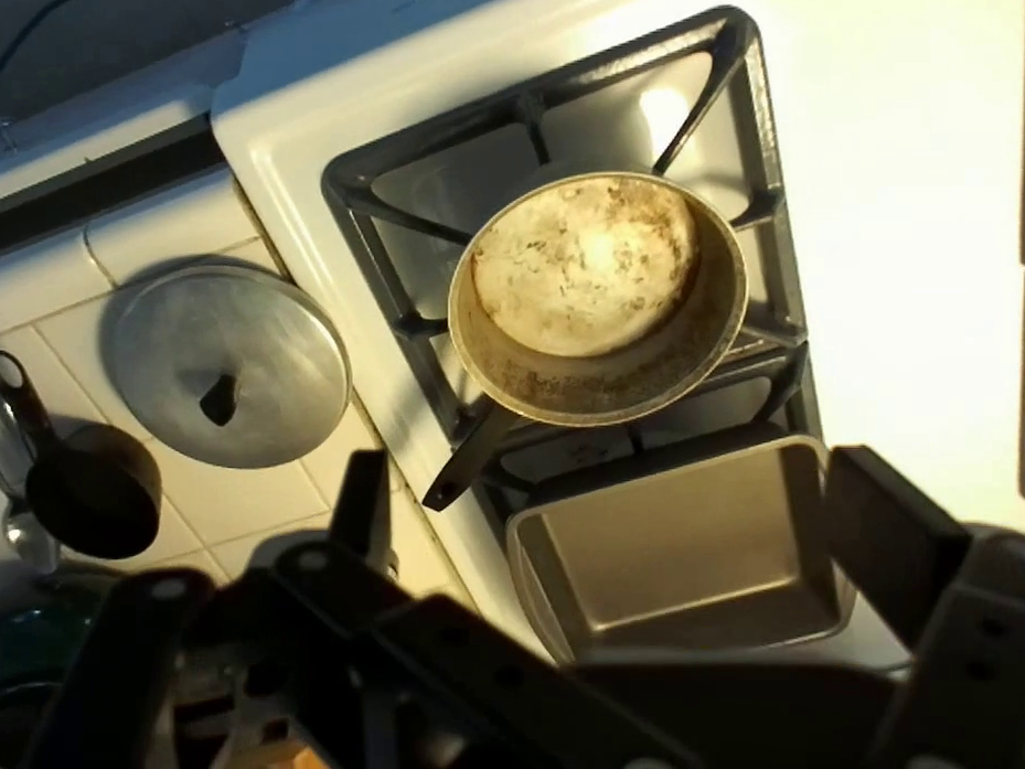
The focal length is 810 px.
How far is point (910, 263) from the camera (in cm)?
52.6
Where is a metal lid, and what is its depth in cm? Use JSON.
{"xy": [243, 340], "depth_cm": 51.7}
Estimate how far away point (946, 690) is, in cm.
8.1
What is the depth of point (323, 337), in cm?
52.0
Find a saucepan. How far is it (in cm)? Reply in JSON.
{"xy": [595, 296], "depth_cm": 50.3}
